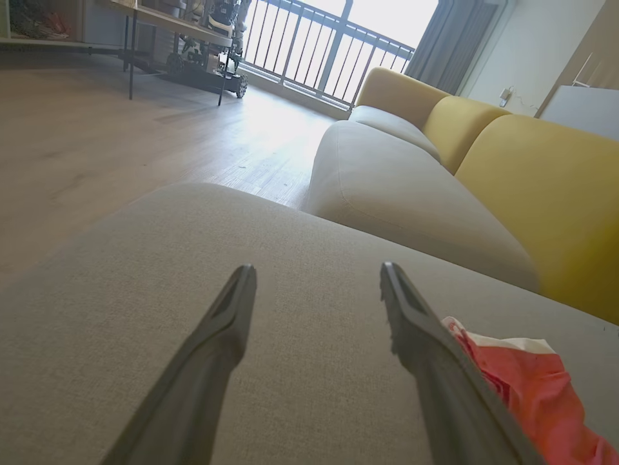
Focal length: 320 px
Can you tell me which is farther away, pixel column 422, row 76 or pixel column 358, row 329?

Pixel column 422, row 76

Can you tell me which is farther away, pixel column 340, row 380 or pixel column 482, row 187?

Pixel column 482, row 187

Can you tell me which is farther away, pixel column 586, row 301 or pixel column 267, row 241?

Pixel column 586, row 301

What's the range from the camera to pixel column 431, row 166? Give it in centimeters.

128.7 cm

